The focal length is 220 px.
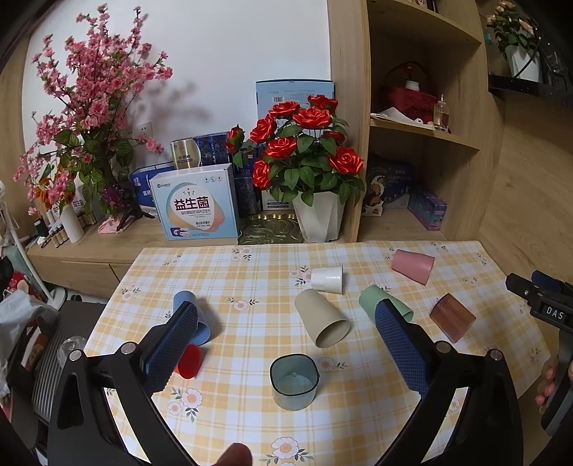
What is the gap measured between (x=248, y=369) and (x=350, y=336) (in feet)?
0.65

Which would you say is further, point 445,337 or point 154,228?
point 154,228

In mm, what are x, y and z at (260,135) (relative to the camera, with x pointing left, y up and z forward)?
(56, 234, 462)

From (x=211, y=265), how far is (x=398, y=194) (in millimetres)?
776

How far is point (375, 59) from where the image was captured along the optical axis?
56.4cm

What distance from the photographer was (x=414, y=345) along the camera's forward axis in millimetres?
72

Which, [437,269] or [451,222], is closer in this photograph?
[437,269]

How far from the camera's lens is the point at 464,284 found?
455 millimetres

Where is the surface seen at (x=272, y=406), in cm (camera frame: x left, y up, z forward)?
(2.0, -26.5, 27.4)

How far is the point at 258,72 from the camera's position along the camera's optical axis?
66.2 cm

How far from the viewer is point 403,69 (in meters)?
0.54

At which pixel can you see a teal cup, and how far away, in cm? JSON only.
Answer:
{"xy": [294, 381], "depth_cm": 30.9}

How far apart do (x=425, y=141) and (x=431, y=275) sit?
0.61 m

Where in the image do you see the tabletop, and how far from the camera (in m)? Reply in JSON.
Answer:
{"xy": [251, 287], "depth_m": 0.501}

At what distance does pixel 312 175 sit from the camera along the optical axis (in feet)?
1.46

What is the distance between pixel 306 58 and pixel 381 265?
77.7cm

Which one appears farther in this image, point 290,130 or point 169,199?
point 169,199

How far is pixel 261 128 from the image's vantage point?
0.46m

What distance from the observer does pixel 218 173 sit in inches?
23.75
